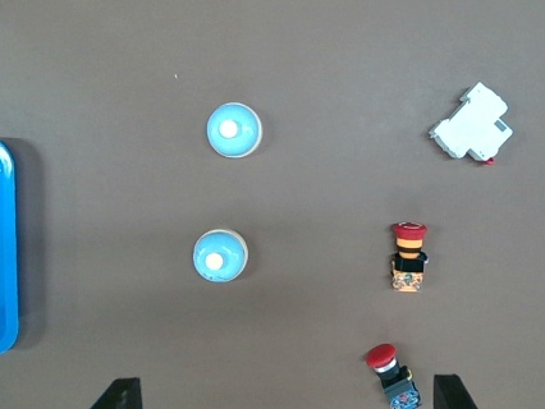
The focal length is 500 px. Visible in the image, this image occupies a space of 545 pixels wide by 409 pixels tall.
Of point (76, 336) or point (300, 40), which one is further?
point (76, 336)

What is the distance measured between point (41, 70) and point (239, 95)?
241mm

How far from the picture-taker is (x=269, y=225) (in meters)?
0.599

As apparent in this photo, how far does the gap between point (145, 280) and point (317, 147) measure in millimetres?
268

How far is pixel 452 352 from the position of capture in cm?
58.3

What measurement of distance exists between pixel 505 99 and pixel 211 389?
1.641ft

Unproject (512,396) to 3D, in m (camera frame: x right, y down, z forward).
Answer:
(0.293, 0.236, 0.578)

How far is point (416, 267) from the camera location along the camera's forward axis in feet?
1.815

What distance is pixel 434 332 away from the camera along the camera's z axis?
0.584m

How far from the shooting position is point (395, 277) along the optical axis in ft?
1.847

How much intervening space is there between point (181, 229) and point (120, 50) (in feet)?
0.733

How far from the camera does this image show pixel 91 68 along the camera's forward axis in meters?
0.609

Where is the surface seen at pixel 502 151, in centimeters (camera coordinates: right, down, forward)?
(26.7, -6.2, 55.3)

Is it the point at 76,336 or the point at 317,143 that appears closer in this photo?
the point at 317,143

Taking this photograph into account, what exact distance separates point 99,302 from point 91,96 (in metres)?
0.252

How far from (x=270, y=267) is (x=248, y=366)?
5.04 inches

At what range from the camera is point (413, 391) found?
57.0 centimetres

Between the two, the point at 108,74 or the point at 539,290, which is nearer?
the point at 539,290

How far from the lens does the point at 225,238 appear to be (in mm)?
575

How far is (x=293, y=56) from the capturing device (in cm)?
57.6

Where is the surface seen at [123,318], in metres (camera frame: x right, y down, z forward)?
(-0.184, 0.143, 0.635)
